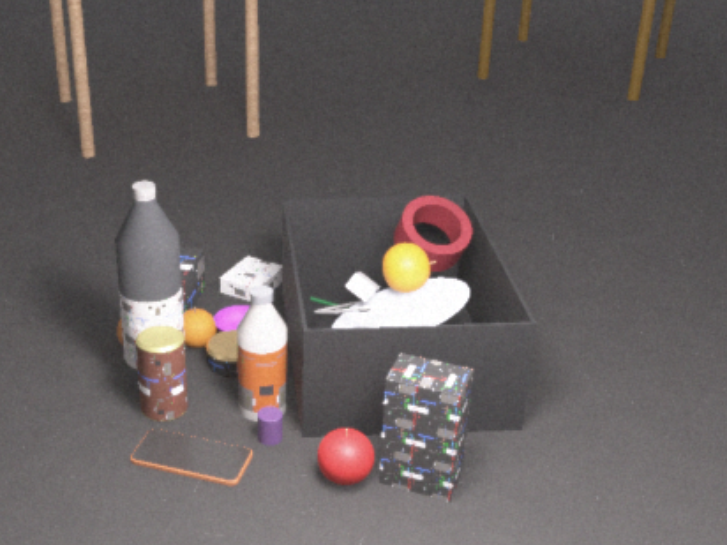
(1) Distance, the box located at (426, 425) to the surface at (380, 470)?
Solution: around 0.10 m
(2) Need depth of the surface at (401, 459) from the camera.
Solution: around 1.30 m
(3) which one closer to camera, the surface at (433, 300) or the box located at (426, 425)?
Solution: the box located at (426, 425)
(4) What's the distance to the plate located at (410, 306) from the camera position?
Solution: around 1.51 m
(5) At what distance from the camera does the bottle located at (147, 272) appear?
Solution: around 1.38 m
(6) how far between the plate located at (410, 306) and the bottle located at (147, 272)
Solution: around 0.39 m
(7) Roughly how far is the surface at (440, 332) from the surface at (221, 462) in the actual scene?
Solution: around 0.33 m
